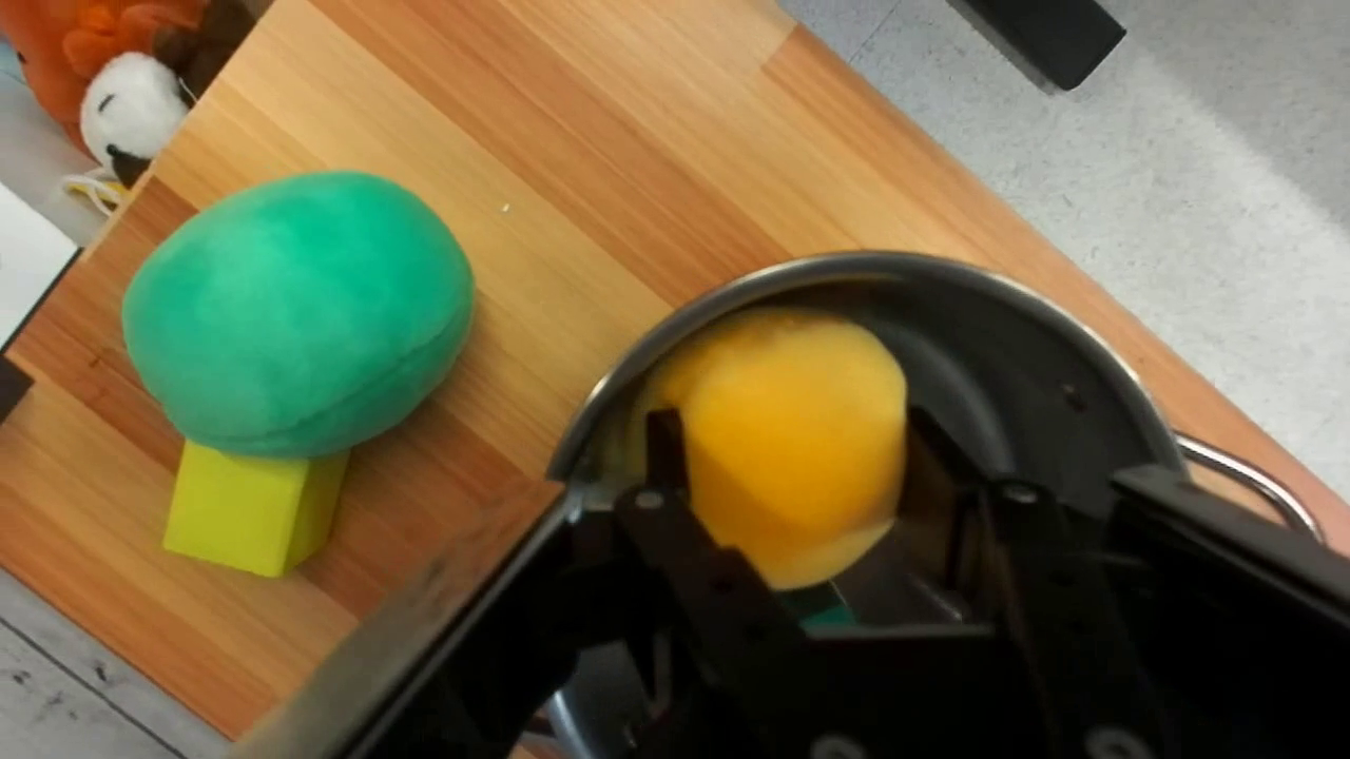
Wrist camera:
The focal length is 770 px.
Looking at the picture, what's the actual width of the green plush ball at (306, 317)? Reply in plain English.
The physical width of the green plush ball at (306, 317) comes out to 0.068 metres.
Length of the straight line joining the green plush ball at (306, 317) and the yellow block at (237, 511)? Reply in plain English.
Between the green plush ball at (306, 317) and the yellow block at (237, 511), the distance is 0.062 metres.
